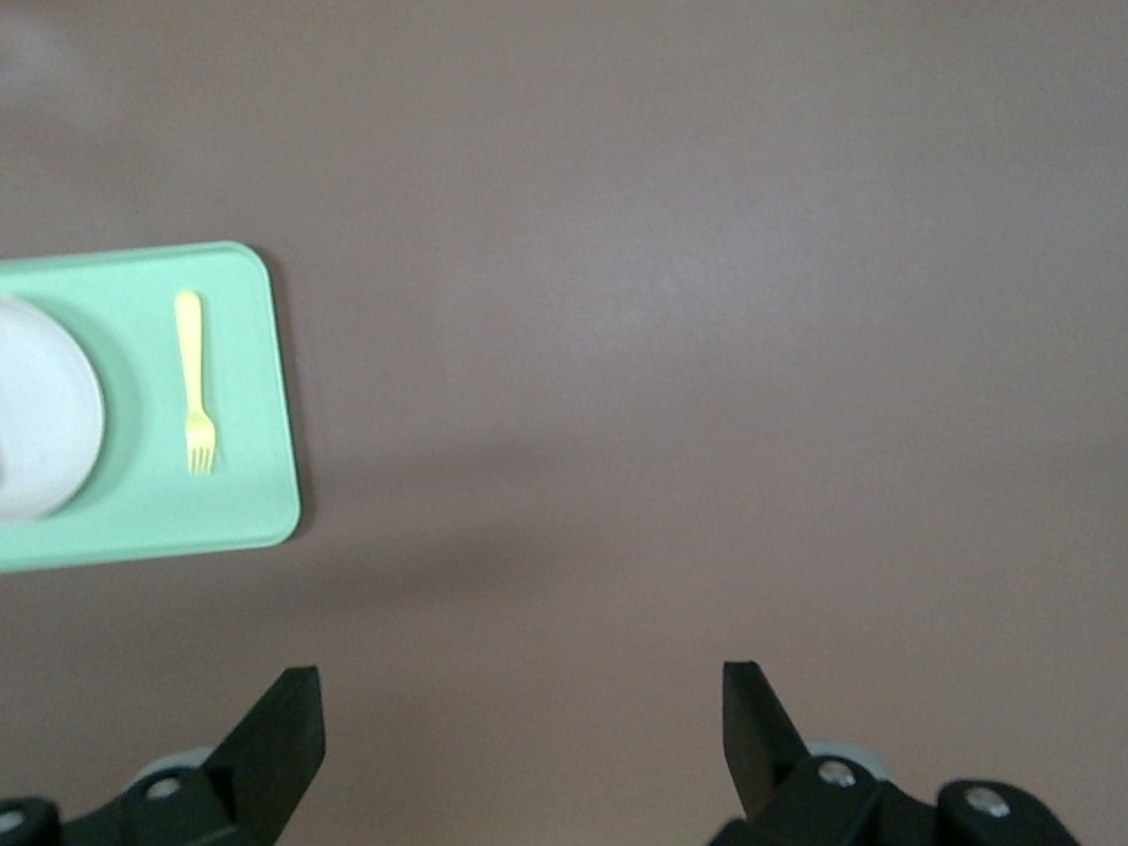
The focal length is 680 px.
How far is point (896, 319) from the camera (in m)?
0.590
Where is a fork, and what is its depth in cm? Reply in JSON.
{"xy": [189, 312], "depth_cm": 58.5}
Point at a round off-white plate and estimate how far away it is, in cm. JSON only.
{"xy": [53, 418], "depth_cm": 59.4}
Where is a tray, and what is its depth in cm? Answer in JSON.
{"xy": [138, 506], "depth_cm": 60.4}
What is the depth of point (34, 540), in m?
0.607
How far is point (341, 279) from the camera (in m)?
0.587
